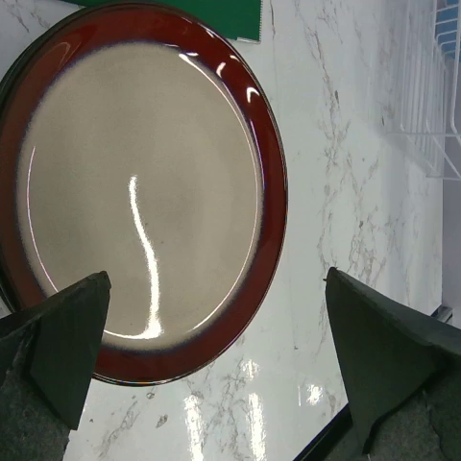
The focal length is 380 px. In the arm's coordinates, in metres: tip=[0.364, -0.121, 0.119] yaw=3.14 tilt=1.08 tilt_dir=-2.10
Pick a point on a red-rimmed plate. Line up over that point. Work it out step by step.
Red-rimmed plate: pixel (132, 160)
Where the gripper would land: (122, 265)
Gap right in the picture ~ 0.006 m
Gap up in the picture ~ 0.057 m
Picture right, in the arm's axes = (cos(yaw), sin(yaw)) = (cos(3.14), sin(3.14)) = (-1.000, 0.002)
Picture up, in the arm's axes = (-sin(yaw), cos(yaw)) = (-0.002, -1.000)
Move = gap right * picture right + gap up * picture up = 0.006 * (-1.000, 0.002) + 0.057 * (-0.002, -1.000) = (-0.006, -0.057) m
Goal = tip + move = (0.364, -0.121) + (-0.006, -0.057) = (0.358, -0.178) m
Length of the move = sqrt((-0.006)**2 + (-0.057)**2) = 0.057 m
Already lined up (within 0.02 m)? 0.057 >= 0.02, so no
